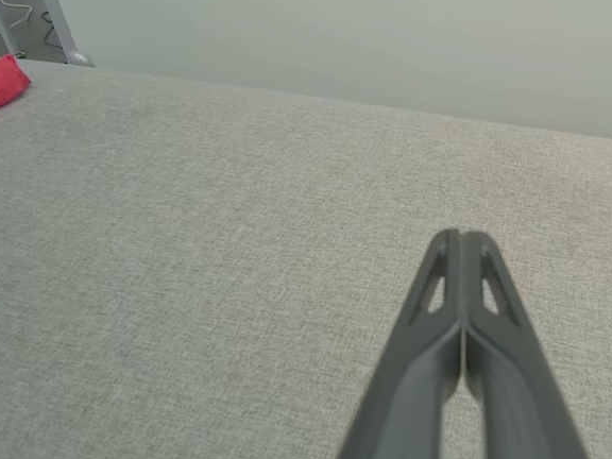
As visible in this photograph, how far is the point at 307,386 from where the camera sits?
249mm

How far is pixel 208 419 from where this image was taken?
24.7 cm

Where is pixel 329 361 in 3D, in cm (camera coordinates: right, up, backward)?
(1.2, -6.2, -25.6)

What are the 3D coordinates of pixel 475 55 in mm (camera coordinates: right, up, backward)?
(197, 207, -584)

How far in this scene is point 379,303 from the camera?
27.8cm

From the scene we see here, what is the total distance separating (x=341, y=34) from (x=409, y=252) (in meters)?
0.434

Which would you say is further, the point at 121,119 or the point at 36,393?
the point at 121,119

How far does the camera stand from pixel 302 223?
0.332 metres

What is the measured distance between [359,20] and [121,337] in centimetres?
48.3

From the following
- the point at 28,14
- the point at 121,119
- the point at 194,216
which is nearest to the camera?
the point at 194,216

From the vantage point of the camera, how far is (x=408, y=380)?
73 millimetres

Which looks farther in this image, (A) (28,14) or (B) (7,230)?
(A) (28,14)

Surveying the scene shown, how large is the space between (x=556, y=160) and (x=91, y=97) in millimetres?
393

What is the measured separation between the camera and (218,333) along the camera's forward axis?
0.278 meters

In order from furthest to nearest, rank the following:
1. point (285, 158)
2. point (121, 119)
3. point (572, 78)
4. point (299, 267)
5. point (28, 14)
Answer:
point (28, 14) > point (572, 78) > point (121, 119) > point (285, 158) > point (299, 267)

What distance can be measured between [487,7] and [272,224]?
1.271 feet

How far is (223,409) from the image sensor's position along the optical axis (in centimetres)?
24.8

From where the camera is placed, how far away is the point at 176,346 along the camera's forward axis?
27.6cm

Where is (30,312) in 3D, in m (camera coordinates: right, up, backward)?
(-0.134, -0.041, -0.305)

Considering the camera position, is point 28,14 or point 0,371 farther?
point 28,14

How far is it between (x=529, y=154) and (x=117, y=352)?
0.992 feet

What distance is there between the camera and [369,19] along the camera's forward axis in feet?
2.038

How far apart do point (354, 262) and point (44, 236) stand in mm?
182
